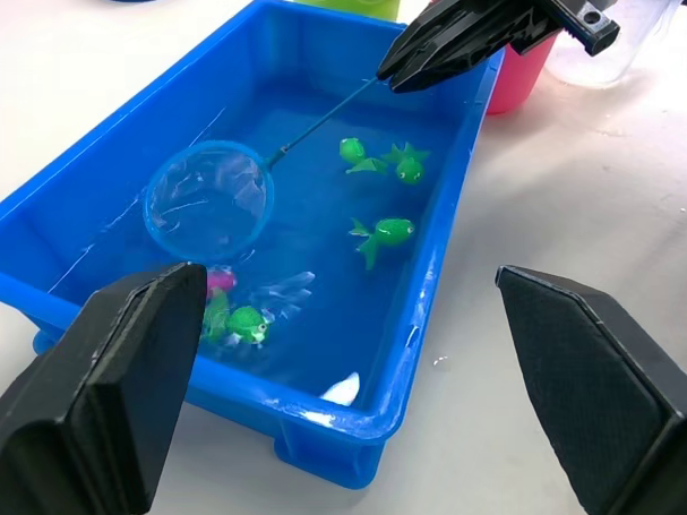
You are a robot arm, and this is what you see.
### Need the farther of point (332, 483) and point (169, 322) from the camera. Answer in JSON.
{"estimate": "point (332, 483)"}

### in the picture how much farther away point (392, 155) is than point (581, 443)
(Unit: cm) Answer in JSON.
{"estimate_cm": 24.4}

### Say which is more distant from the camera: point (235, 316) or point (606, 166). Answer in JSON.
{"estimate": "point (606, 166)"}

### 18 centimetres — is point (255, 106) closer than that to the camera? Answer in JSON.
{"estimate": false}

